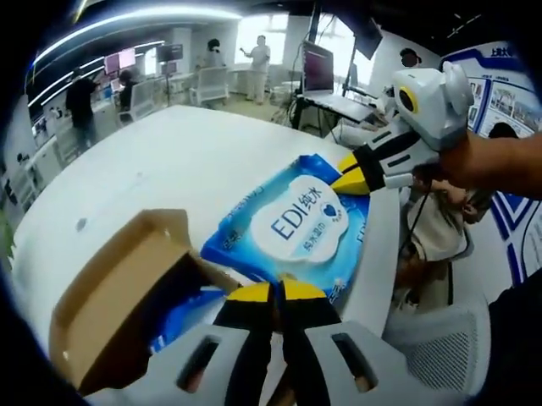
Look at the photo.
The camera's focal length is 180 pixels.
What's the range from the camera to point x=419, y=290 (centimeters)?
57.7 cm
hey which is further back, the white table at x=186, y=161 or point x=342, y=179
The white table at x=186, y=161
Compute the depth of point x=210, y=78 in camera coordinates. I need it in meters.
1.952 m
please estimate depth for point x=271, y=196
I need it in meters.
0.159 m
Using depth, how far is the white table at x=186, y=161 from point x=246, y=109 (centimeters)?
302.5 cm
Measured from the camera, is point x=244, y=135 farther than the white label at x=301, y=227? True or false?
True
